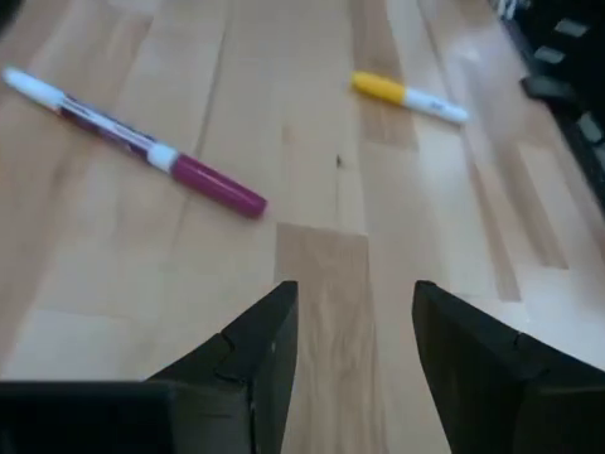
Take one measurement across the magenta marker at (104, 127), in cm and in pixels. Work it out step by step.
Real size ≈ 13.7 cm
Edge pixels: (3, 74), (262, 210)
Size in the image = sqrt((262 - 3)^2 + (210 - 74)^2) = 293 px
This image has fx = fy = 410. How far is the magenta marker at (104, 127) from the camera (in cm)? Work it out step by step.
Distance = focal length * real size / size in the image = 410 * 13.7 / 293 = 19.2 cm
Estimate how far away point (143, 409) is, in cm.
3.6
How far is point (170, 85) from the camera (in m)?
0.228
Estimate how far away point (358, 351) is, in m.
0.171
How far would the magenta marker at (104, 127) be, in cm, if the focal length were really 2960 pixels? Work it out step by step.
Distance = focal length * real size / size in the image = 2960 * 13.7 / 293 = 138.4 cm
